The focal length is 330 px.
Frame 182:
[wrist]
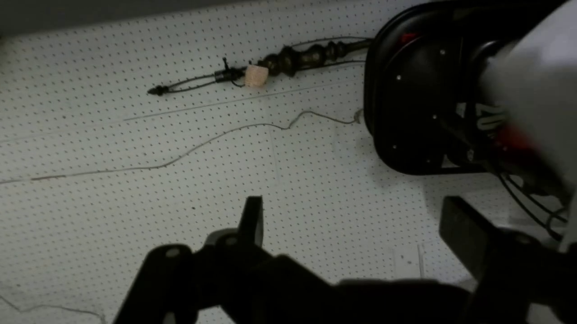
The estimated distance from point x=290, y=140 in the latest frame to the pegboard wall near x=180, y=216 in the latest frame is 0.255 m.
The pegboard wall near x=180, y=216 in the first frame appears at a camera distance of 0.626 m.
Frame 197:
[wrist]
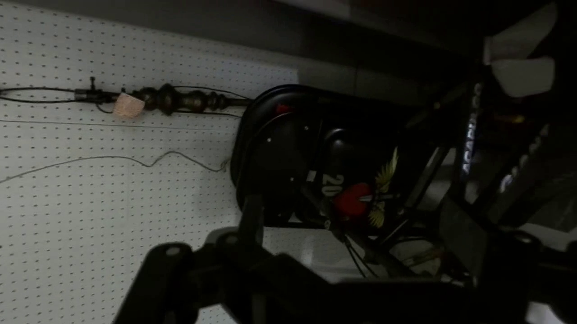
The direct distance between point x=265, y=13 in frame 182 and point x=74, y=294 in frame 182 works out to 0.651 m.
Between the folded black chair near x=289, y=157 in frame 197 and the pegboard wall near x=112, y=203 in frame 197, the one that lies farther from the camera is the folded black chair.
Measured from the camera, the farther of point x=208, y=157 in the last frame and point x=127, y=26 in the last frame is point x=208, y=157 in the last frame.
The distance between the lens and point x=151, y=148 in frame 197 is 0.839 m.
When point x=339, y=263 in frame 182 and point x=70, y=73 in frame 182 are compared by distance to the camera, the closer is point x=70, y=73 in frame 182.
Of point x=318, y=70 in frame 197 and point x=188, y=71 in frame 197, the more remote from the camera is point x=318, y=70 in frame 197.
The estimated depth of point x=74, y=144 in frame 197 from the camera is 0.744 m.
